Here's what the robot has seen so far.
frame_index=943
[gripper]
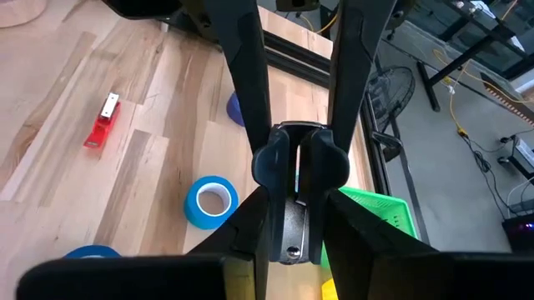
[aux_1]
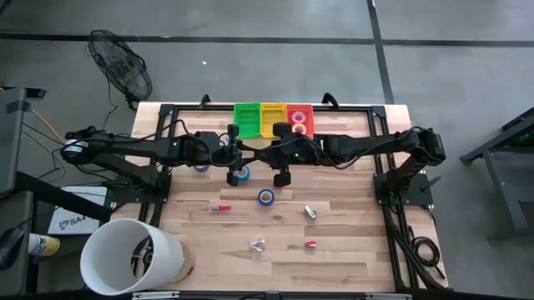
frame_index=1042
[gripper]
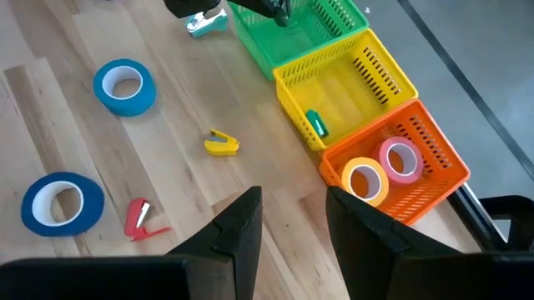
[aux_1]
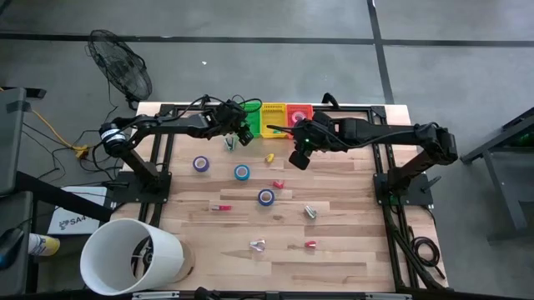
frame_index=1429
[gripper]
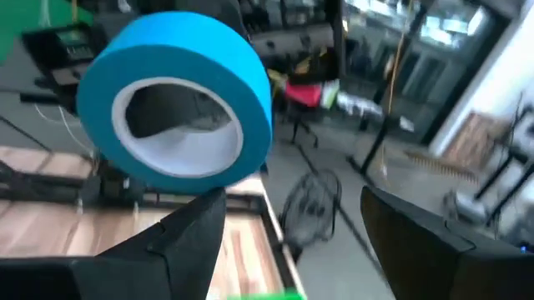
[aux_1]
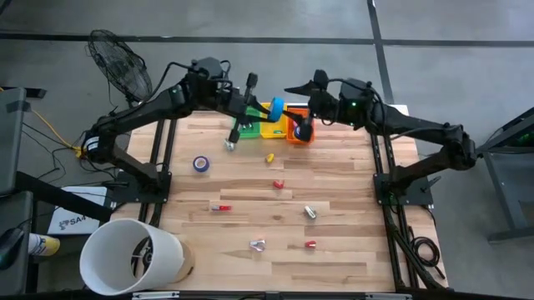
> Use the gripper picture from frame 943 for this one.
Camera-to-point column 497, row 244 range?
206 centimetres
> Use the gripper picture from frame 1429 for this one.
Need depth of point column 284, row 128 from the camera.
373 centimetres
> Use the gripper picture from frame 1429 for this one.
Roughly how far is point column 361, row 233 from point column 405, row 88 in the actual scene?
263 centimetres
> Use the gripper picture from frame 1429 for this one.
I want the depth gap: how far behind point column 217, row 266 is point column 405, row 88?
338 centimetres
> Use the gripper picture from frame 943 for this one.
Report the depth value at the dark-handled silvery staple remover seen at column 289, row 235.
10 centimetres
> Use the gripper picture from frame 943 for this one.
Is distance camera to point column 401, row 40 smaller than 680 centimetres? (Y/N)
Y
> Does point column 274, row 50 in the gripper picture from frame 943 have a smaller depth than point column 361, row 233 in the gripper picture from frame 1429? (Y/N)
Y
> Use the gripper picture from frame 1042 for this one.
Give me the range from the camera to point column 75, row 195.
28 centimetres
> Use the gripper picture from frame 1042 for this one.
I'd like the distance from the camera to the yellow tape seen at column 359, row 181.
34 centimetres
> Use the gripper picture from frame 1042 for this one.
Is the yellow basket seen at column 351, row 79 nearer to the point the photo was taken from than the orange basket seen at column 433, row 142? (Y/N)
N
